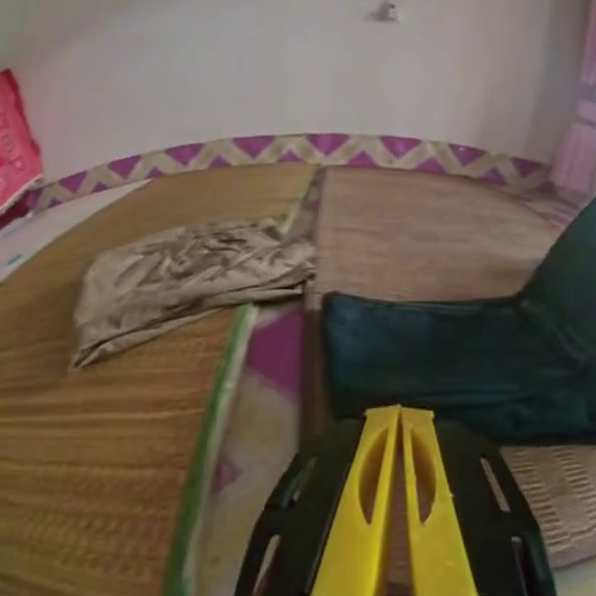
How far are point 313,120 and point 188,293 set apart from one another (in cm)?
175.4

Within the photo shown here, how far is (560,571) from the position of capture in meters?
0.159

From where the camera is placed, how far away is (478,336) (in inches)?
17.09

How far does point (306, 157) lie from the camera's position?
6.613 feet

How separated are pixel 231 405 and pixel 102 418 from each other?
0.539 feet

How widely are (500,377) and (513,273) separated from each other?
0.433m

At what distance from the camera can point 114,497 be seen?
27.8 cm

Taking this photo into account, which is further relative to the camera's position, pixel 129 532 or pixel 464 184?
pixel 464 184

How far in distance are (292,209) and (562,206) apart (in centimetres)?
153.6

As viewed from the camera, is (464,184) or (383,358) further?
(464,184)

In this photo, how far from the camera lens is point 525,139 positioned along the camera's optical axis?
175.7 cm

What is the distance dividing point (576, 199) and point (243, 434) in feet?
7.247

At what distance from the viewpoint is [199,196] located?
1.386 meters

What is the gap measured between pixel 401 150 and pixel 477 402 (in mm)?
1944

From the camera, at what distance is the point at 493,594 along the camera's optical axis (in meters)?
0.039

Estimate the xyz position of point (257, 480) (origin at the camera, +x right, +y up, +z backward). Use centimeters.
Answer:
(-4.9, -17.4, -30.5)

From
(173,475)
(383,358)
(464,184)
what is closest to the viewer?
(173,475)

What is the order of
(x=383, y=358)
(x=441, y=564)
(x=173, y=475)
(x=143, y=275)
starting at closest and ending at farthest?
1. (x=441, y=564)
2. (x=173, y=475)
3. (x=383, y=358)
4. (x=143, y=275)

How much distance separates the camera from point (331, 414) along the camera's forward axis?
0.347 metres

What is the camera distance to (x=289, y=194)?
50.82 inches

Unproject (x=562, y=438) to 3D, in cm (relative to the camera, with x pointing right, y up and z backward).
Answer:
(29.9, -14.6, -27.7)

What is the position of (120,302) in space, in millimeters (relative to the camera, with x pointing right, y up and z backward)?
(-296, 10, -548)

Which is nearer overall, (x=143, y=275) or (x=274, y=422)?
(x=274, y=422)
